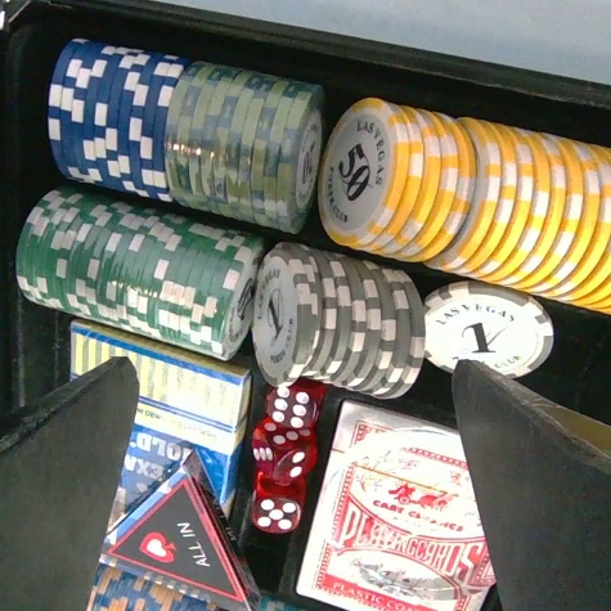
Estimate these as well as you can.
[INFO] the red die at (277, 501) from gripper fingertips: 69 millimeters
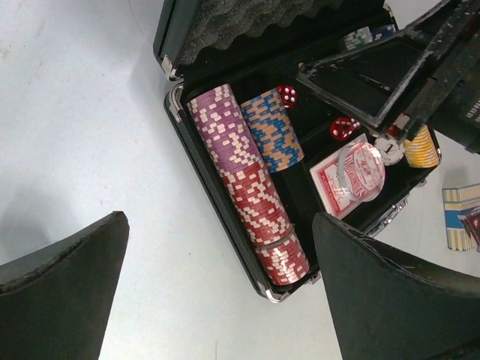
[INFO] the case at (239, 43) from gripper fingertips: 177 millimeters
